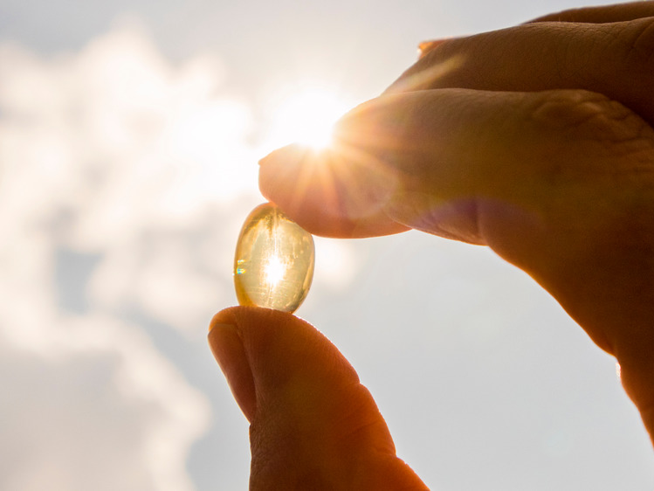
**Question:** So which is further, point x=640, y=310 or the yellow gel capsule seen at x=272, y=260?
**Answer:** yellow gel capsule seen at x=272, y=260

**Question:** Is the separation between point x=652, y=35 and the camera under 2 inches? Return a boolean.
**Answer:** false

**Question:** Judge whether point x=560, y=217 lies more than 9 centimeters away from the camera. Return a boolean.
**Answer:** false

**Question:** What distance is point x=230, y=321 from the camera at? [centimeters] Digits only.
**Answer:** 8.2

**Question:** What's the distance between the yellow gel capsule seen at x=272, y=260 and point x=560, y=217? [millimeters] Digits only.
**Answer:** 52

